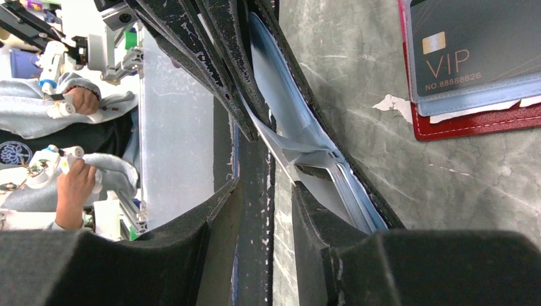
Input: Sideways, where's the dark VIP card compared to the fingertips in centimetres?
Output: Right: 9.8 cm
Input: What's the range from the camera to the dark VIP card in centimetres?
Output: Roughly 12.6 cm
